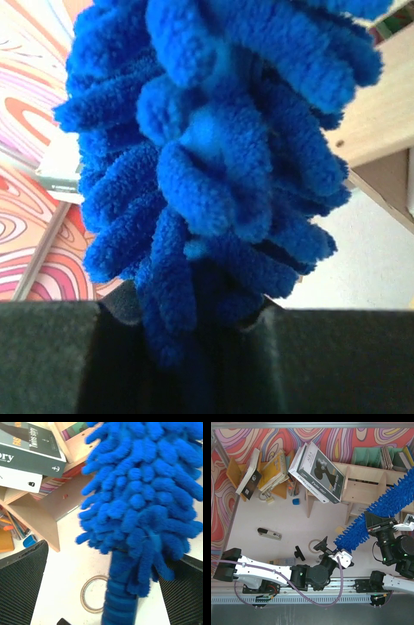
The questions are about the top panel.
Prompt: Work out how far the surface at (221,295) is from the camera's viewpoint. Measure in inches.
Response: 3.4 inches

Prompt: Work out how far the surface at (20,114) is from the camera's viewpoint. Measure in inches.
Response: 34.2 inches

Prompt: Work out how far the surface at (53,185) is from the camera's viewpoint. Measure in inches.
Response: 15.8 inches

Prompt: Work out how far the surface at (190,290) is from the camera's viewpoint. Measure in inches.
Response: 2.9 inches

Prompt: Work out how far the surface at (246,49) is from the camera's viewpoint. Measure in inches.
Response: 2.9 inches

